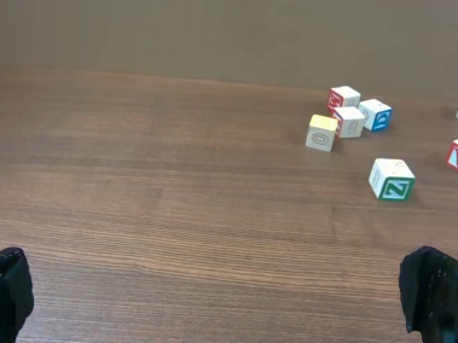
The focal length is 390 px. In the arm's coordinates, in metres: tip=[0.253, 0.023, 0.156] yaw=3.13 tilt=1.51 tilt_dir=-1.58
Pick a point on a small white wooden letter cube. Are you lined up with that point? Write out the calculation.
Small white wooden letter cube: at (323, 126)
Spot straight below the gripper: below the image
Offset right in the image ≈ 0.124 m
Offset up in the image ≈ 0.332 m
Image right, in the arm's axes = (cos(yaw), sin(yaw)) = (cos(3.13), sin(3.13)) = (-1.000, 0.012)
Image up, in the arm's axes = (-sin(yaw), cos(yaw)) = (-0.012, -1.000)
Move = offset right × image right + offset up × image up = 0.124 × (-1.000, 0.012) + 0.332 × (-0.012, -1.000) = (-0.128, -0.331) m
Target = tip + move = (0.253, 0.023) + (-0.128, -0.331) = (0.125, -0.308) m
Length of the move = √((-0.128)² + (-0.331)²) = 0.355 m
Lined up (within 0.02 m)? 0.355 ≥ 0.02, so no
